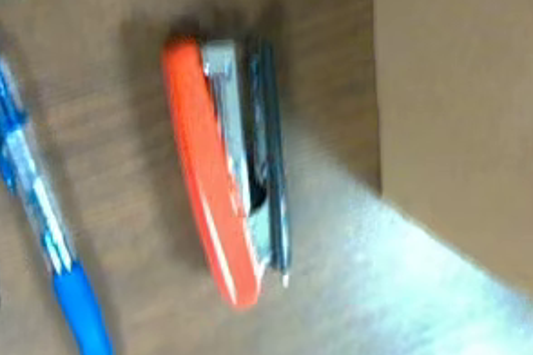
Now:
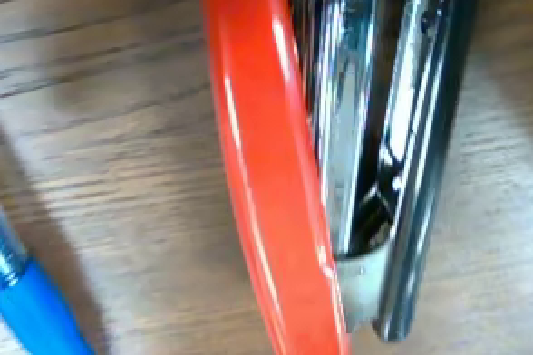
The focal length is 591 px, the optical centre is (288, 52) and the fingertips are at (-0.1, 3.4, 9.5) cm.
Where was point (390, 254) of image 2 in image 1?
[269, 207]
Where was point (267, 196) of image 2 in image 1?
[205, 171]
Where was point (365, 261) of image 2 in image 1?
[257, 212]
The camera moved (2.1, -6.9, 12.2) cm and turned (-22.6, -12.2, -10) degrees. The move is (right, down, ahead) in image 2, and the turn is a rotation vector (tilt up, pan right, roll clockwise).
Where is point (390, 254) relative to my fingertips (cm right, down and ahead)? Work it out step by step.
In image 1: (269, 207)
Lens distortion: small
Without the rotation = (269, 207) rotated by (22.6, 12.2, 10) degrees = (390, -24)
Shift in y = -24 − 254 = -278 px
Pixels from centre = -24 − 52 = -76 px
Depth = (focal length × move down − pixels from centre × move ahead) / shift = (591 × (-6.9) − (-76) × 12.2) / (-278) = (-4077.9 − (-927.2)) / (-278) = -3150.7 / (-278) = 11.3 cm
Right of the camera = (x − centre x) × depth / focal length = (390 − 288) × 11.3 / 591 = 2.0 cm
Down from the camera = (y − centre y) × depth / focal length = (254 − 52) × 11.3 / 591 = 3.9 cm
From the fingertips = (right, down, depth) − fingertips = (2.0, 3.9, 11.3) − (-0.1, 3.4, 9.5) = (2.1, 0.5, 1.8) cm
Between the fingers? maybe
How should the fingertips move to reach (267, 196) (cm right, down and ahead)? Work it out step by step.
In image 1: (205, 171)
Lens distortion: small
Without the rotation = (205, 171) rotated by (22.6, 12.2, 10) degrees = (334, -70)
Shift in y = -70 − 196 = -266 px
Pixels from centre = -70 − 52 = -122 px
Depth = (focal length × move down − pixels from centre × move ahead) / shift = (591 × (-6.9) − (-122) × 12.2) / (-266) = (-4077.9 − (-1488.4)) / (-266) = -2589.5 / (-266) = 9.7 cm
Right of the camera = (x − centre x) × depth / focal length = (267 − 288) × 9.7 / 591 = -0.3 cm
Down from the camera = (y − centre y) × depth / focal length = (196 − 52) × 9.7 / 591 = 2.4 cm
From the fingertips = (right, down, depth) − fingertips = (-0.3, 2.4, 9.7) − (-0.1, 3.4, 9.5) = (-0.2, -1.0, 0.2) cm
Between the fingers? maybe
